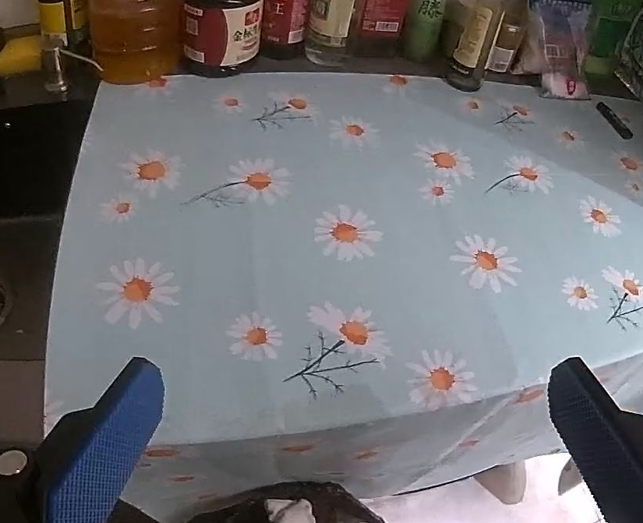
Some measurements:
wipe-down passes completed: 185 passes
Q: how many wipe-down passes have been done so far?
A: 185 passes
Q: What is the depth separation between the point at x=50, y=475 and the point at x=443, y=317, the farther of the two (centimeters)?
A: 31.1 cm
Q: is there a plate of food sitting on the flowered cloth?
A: no, there's no plate of food on it.
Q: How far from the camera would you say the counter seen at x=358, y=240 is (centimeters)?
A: 41.9 cm
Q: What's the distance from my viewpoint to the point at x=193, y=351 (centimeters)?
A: 33.9 cm
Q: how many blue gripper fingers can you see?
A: two
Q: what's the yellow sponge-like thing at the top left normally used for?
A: scrubbing and washing dishes
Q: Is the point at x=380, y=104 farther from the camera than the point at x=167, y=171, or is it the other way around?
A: the point at x=380, y=104
